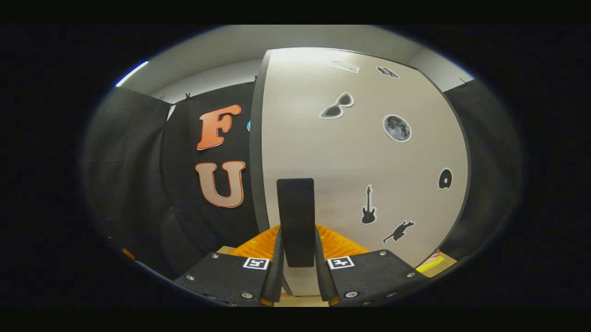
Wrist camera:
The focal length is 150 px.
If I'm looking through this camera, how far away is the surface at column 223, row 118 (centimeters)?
Roughly 72.2 centimeters
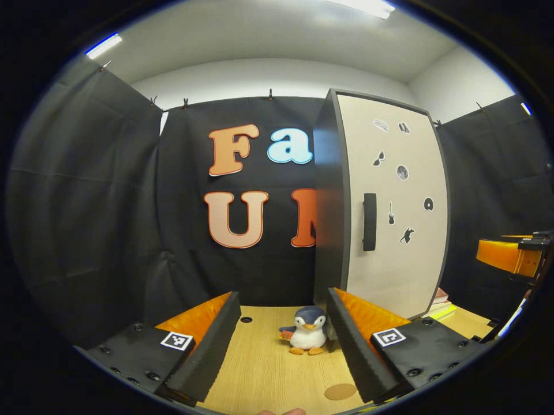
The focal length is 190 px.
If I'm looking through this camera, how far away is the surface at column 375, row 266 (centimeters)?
Roughly 39.8 centimeters
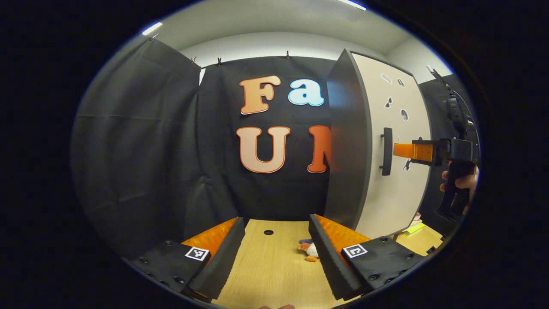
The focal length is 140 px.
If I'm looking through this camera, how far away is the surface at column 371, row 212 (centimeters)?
Roughly 32.3 centimeters
